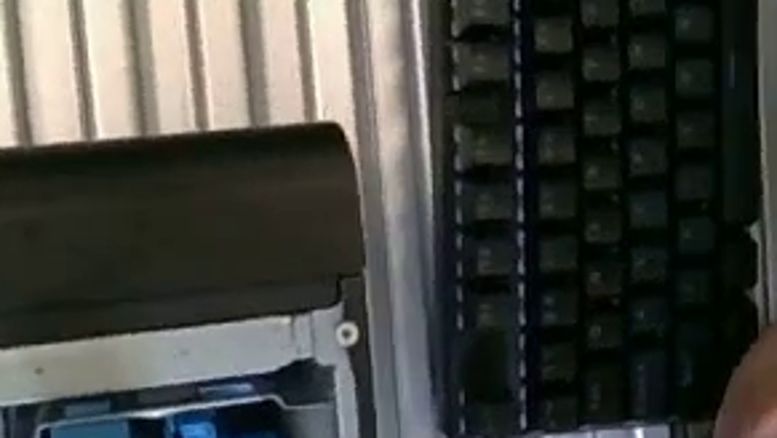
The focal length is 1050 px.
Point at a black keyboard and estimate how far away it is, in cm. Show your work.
Location: (596, 118)
Edges: (438, 18), (753, 17)
Size in the image = √((753 - 438)² + (18 - 17)²) = 315 px
True size ≈ 11.8 cm
Depth = focal length · true size / size in the image = 1050 · 11.8 / 315 = 39.3 cm
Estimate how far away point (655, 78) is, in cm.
38.3
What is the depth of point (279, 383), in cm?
23.3
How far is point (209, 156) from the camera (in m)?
0.211
